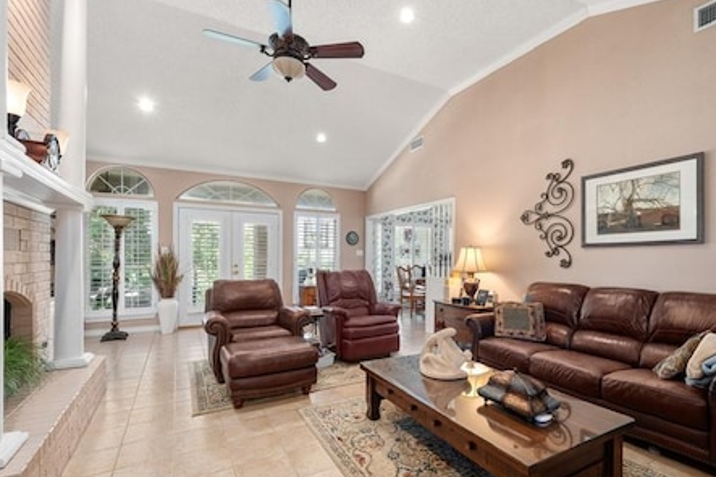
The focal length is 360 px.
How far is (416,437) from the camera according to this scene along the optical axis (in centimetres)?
235

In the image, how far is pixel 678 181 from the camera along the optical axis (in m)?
2.84

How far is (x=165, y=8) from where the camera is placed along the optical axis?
12.9 feet

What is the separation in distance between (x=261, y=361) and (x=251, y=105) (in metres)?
3.86

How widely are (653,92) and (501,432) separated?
329cm

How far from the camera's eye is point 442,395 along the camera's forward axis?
208 cm

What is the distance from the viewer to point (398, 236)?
27.7 feet

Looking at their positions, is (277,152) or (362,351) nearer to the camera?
(362,351)

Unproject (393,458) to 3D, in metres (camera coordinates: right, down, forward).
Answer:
(0.23, 1.38, 2.12)

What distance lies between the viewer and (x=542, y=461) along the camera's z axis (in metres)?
1.37

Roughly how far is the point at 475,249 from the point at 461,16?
2598mm

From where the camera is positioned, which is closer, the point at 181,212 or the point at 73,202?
the point at 73,202

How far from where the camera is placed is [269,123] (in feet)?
19.1

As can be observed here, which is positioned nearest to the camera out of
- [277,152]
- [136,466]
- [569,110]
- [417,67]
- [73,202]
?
[136,466]

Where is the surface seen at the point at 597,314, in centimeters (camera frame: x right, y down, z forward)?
(215, 69, 299)

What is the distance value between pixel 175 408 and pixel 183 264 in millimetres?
3999

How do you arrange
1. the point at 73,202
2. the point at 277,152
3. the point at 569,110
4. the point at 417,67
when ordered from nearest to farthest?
the point at 73,202
the point at 569,110
the point at 417,67
the point at 277,152

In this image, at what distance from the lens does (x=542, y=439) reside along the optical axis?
1548 millimetres

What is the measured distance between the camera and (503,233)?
4.49 meters

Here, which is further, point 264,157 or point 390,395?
point 264,157

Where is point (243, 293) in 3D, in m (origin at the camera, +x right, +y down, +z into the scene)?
(-1.27, 0.65, 4.11)

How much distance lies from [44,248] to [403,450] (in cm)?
345

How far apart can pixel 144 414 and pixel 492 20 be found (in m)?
4.86
